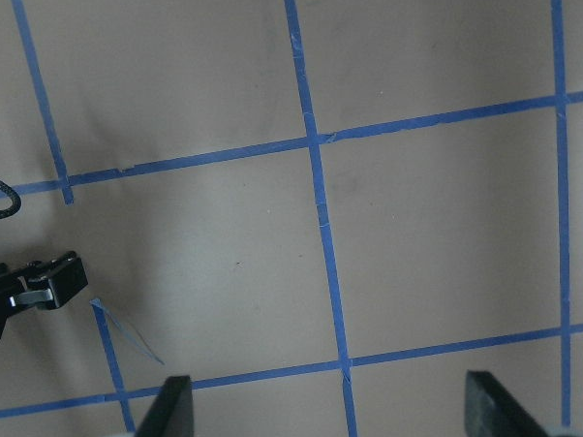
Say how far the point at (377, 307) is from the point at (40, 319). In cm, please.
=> 35.5cm
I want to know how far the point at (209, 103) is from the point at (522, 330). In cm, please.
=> 40.0cm
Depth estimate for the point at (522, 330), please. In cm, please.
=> 47.9cm
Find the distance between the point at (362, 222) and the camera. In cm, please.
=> 45.2cm
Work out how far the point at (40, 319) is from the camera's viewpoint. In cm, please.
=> 47.3cm
